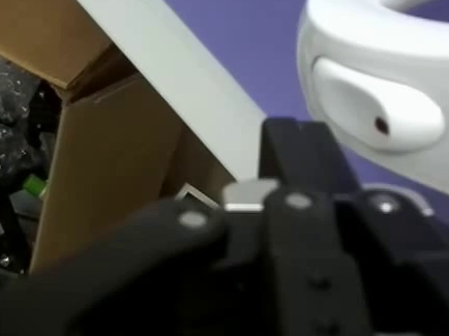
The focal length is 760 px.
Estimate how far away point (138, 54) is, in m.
0.414
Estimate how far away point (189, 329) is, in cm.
12.4
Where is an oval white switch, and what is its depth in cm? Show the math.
Location: (377, 109)
Endpoints: (315, 92), (442, 134)
Size in pixels = √((442 - 315)² + (134 - 92)²) = 134 px
True size ≈ 3.3 cm
Distance from the camera = focal length × true size / size in pixels = 760 × 3.3 / 134 = 18.7 cm
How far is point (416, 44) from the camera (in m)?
0.165
